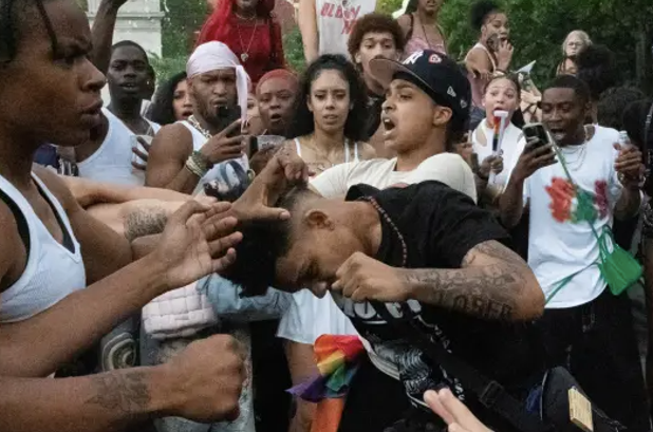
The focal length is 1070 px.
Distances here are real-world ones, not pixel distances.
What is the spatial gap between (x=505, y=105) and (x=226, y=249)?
4301mm

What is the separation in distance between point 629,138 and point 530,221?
70cm

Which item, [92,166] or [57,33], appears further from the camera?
[92,166]

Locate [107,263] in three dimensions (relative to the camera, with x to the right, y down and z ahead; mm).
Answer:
(-569, 125, 2884)

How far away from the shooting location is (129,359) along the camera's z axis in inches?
205

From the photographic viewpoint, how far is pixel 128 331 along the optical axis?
522cm

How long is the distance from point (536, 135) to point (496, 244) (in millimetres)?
2605

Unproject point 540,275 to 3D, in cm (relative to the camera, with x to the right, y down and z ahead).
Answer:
(114, 32, 563)

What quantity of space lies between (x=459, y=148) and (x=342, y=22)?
3.30m

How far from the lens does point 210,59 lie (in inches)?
234

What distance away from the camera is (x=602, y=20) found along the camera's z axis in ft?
80.1

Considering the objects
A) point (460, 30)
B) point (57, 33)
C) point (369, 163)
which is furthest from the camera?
point (460, 30)

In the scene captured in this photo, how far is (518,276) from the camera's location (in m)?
2.75

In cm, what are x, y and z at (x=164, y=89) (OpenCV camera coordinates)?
(-106, -84, 724)

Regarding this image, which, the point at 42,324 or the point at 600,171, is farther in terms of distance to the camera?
the point at 600,171

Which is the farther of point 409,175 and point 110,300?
point 409,175

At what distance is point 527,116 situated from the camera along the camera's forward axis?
6.71m

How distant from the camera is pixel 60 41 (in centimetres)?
249

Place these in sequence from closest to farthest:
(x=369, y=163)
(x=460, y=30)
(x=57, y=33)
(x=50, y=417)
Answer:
(x=50, y=417) < (x=57, y=33) < (x=369, y=163) < (x=460, y=30)

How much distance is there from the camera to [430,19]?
26.8 feet

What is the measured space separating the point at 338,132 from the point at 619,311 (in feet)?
6.29

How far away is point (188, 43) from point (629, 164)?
68504 mm

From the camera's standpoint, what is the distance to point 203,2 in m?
78.9
